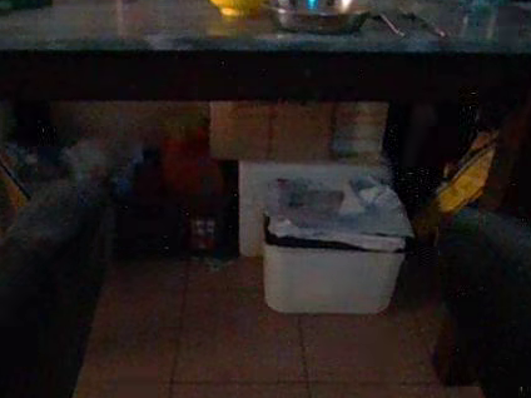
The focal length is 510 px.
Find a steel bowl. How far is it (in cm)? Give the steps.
Pixel: (345, 16)
Endpoints: (271, 11), (370, 11)
Apparent size = 370 - 271 = 99 px
True size ≈ 12.6 cm
Distance = focal length × true size / apparent size = 510 × 12.6 / 99 = 64.9 cm
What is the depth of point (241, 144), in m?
1.208
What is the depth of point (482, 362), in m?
0.083
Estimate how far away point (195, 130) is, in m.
1.230
